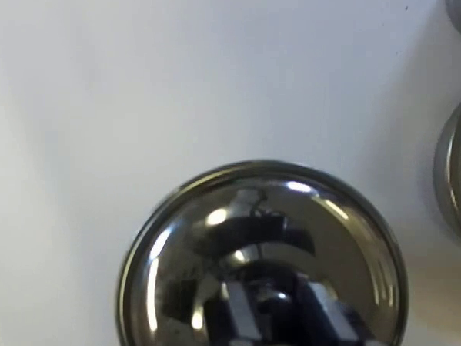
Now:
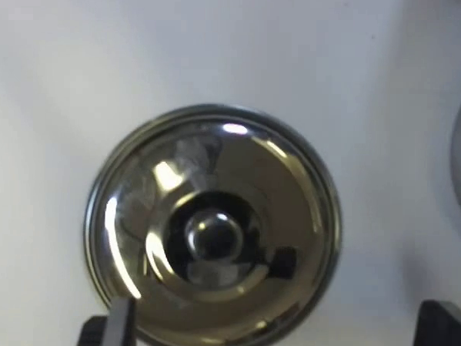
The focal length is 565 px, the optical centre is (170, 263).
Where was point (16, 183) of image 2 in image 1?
[116, 108]
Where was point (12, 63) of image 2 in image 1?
[134, 17]
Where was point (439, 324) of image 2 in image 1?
on the gripper
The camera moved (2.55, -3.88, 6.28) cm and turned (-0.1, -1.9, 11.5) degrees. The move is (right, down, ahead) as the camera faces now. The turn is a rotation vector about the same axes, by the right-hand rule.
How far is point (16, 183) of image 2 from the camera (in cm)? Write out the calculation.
In image 1: (116, 108)
Lens distortion: small
Without the rotation = (116, 108) rotated by (0.1, 1.9, -11.5) degrees = (105, 119)
Disparity in x = 105 - 16 = 89 px
Pixels from centre = 105 - 170 = -65 px
Depth = (focal length * move right - pixels from centre * move ahead) / disparity = (565 * 2.55 - (-65) * 6.28) / 89 = (1440.75 - (-408.2)) / 89 = 1848.95 / 89 = 20.8 cm
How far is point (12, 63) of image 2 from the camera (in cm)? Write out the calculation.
In image 1: (134, 17)
Lens distortion: small
Without the rotation = (134, 17) rotated by (0.1, 1.9, -11.5) degrees = (104, 27)
Disparity in x = 104 - 12 = 92 px
Pixels from centre = 104 - 170 = -66 px
Depth = (focal length * move right - pixels from centre * move ahead) / disparity = (565 * 2.55 - (-66) * 6.28) / 92 = (1440.75 - (-414.48)) / 92 = 1855.23 / 92 = 20.2 cm
